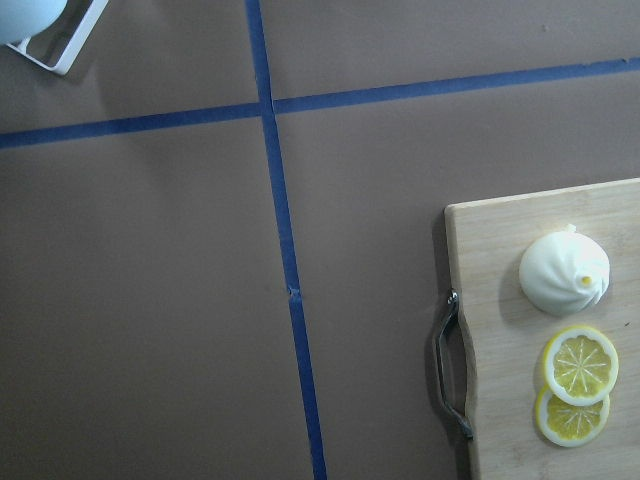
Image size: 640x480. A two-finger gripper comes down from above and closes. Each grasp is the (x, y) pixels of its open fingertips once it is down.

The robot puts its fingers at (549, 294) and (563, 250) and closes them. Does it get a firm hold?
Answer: No

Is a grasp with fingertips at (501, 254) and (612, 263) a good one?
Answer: Yes

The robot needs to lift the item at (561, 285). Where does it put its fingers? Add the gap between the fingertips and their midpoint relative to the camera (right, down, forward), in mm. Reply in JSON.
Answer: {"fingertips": [[541, 326], [571, 217]], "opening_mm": 78, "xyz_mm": [163, 20, 321]}

